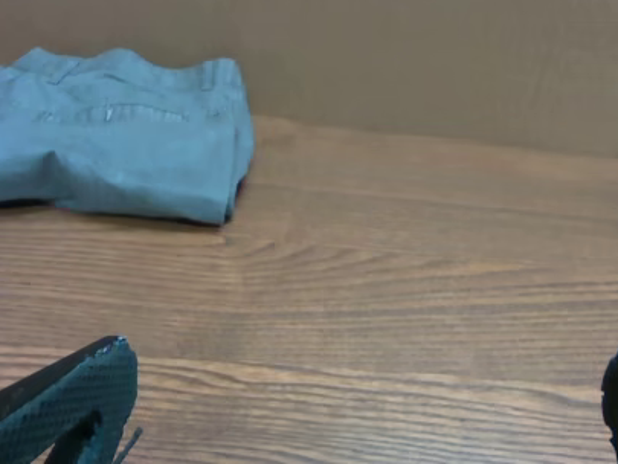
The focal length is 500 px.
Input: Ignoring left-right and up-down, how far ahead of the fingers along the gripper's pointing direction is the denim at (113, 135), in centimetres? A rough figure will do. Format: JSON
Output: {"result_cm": 33}
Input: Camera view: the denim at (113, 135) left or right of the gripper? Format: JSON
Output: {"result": "left"}
